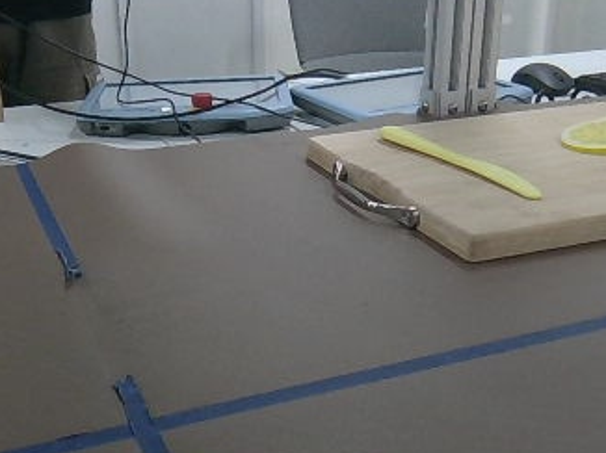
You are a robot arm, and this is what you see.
The camera is separated from the point at column 342, row 203 by 59 cm.
Comparing how far the point at column 307, row 0 and the point at column 155, row 210 are from the camera, the nearer is the point at column 155, row 210.
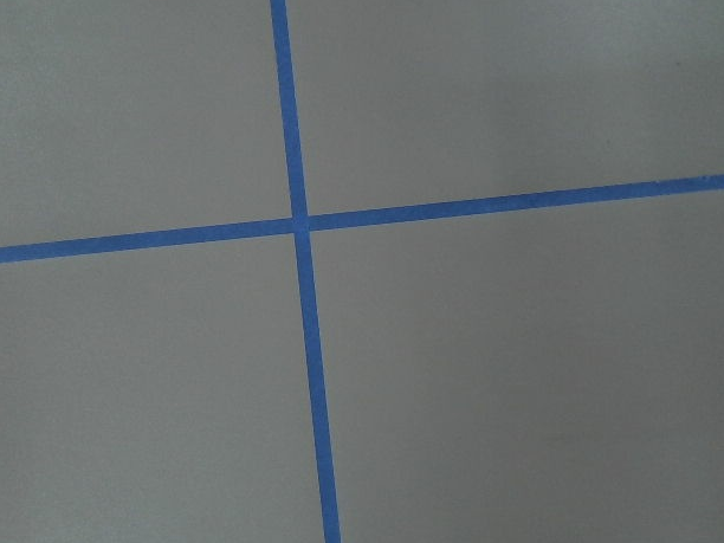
The camera is separated from the point at column 482, row 501 by 35 cm.
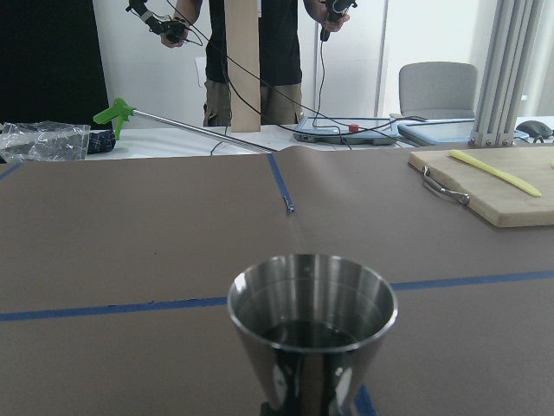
The camera is separated from the point at column 157, row 223 by 45 cm.
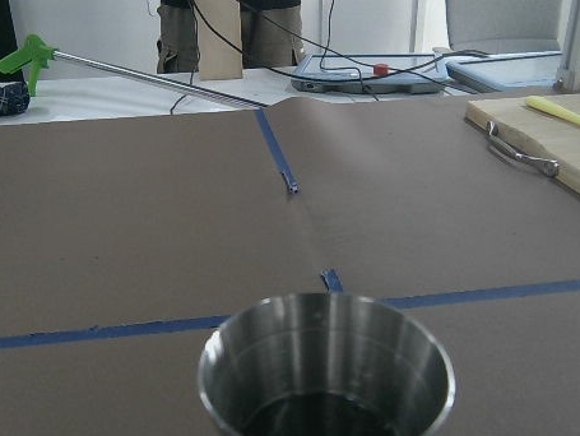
The camera is separated from the point at column 516, row 284 by 35 cm.
